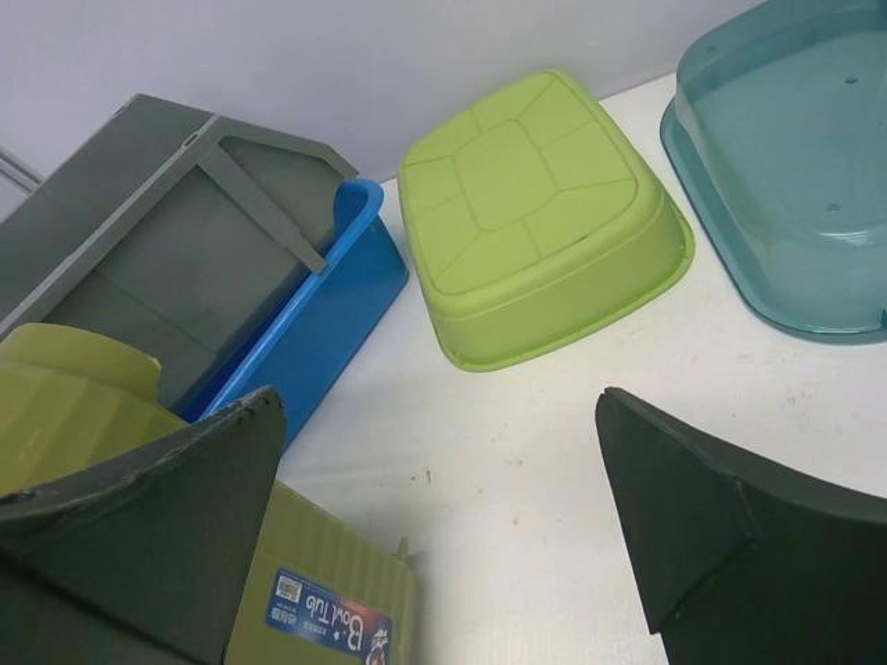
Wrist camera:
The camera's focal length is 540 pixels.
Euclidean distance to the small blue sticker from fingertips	203 mm
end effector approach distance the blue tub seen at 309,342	271 mm
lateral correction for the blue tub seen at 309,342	left 141 mm
